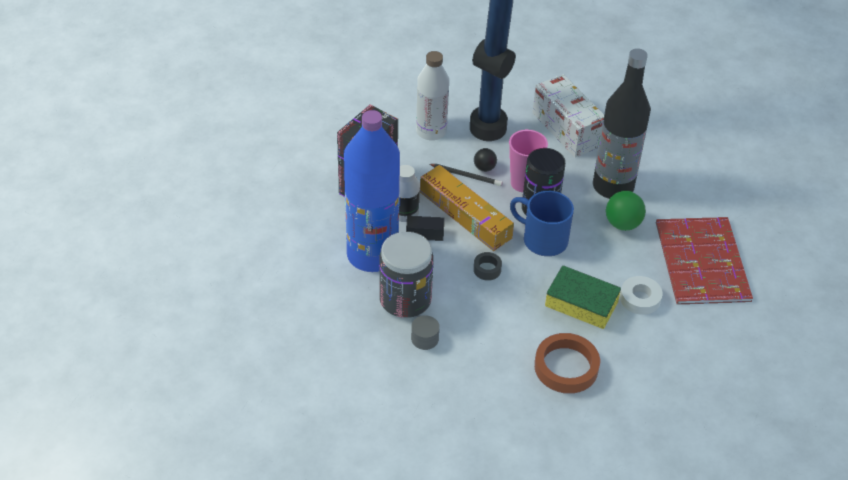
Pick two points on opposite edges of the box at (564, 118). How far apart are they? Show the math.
True size ≈ 9.0 cm
Endpoints: (551, 132), (586, 97)
Size in pixels = √((586 − 551)² + (132 − 97)²) = 49 px
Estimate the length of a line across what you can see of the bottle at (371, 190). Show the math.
True size ≈ 8.6 cm
Endpoints: (345, 190), (399, 190)
Size in pixels = 399 − 345 = 54 px
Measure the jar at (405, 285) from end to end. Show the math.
True size ≈ 14.1 cm
Endpoints: (404, 317), (408, 232)
Size in pixels = √((408 − 404)² + (317 − 232)²) = 85 px
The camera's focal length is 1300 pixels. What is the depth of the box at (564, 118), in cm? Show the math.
Depth = focal length × true size ÷ size in pixels = 1300 × 9.0 ÷ 49 = 238.8 cm
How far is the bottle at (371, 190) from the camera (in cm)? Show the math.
Depth = focal length × true size ÷ size in pixels = 1300 × 8.6 ÷ 54 = 207.0 cm
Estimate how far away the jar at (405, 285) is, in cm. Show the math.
Depth = focal length × true size ÷ size in pixels = 1300 × 14.1 ÷ 85 = 215.6 cm
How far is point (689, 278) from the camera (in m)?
2.181
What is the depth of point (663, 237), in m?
2.243
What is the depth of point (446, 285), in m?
2.169
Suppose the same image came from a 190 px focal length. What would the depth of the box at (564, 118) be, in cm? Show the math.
Depth = focal length × true size ÷ size in pixels = 190 × 9.0 ÷ 49 = 34.9 cm
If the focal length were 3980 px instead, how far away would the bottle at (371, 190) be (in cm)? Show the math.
Depth = focal length × true size ÷ size in pixels = 3980 × 8.6 ÷ 54 = 633.9 cm
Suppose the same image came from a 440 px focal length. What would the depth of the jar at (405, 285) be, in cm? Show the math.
Depth = focal length × true size ÷ size in pixels = 440 × 14.1 ÷ 85 = 73.0 cm
